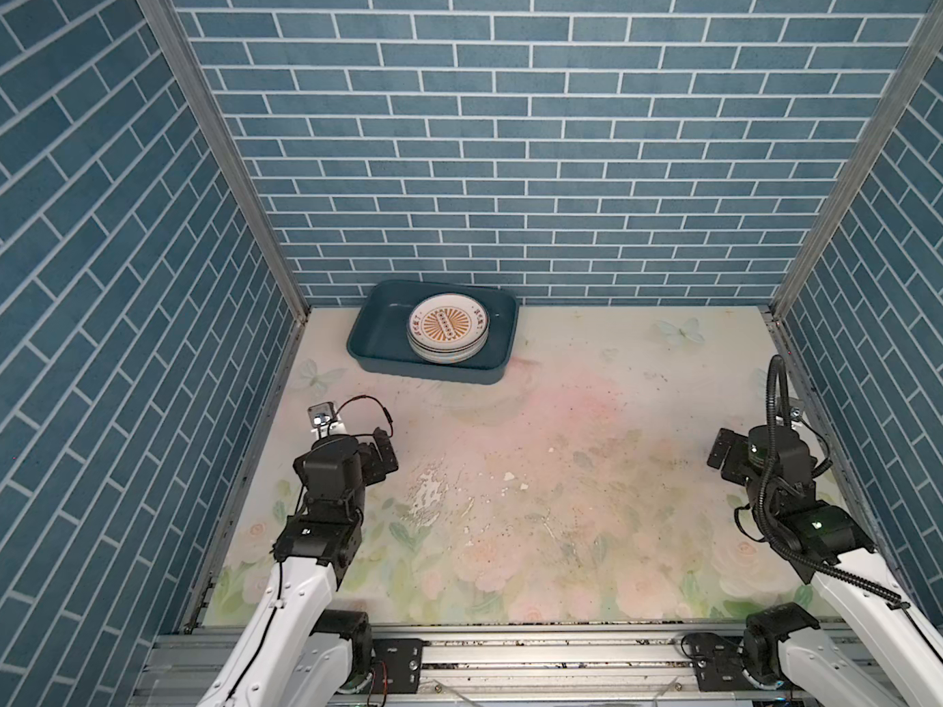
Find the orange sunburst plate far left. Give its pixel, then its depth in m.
(445, 328), 1.130 m
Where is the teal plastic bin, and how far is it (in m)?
(380, 348), 1.163 m
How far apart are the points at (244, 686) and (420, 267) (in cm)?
91.1
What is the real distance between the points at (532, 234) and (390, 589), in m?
0.76
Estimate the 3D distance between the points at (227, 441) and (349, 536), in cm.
52.6
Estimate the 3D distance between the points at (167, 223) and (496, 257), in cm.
63.2
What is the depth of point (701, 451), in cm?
99.6
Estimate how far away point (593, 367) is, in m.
1.13
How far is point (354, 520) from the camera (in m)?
0.63
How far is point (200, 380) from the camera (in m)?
0.90
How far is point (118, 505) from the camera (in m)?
0.70
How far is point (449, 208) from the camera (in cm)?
107.2
